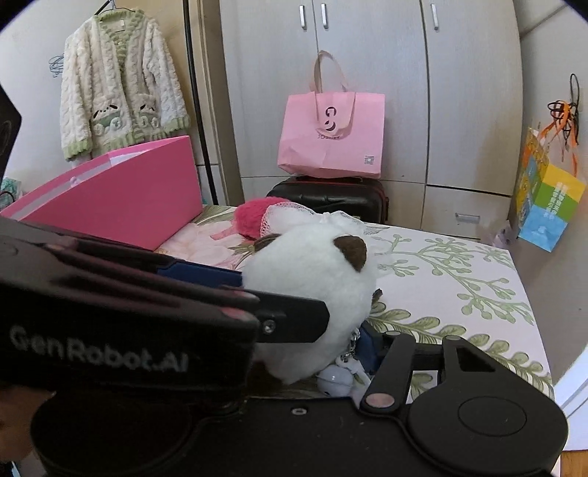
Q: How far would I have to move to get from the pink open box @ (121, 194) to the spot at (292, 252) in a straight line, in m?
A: That's roughly 0.22 metres.
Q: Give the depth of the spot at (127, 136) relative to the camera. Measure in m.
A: It's about 0.81 metres away.
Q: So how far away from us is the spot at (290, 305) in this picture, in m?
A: About 0.10 metres.
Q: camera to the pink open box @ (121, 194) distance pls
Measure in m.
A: Roughly 0.23 metres from the viewpoint.
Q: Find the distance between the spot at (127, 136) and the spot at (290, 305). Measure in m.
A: Straight line: 1.07 metres.
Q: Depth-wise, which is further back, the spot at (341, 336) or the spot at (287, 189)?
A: The spot at (287, 189) is the more distant one.
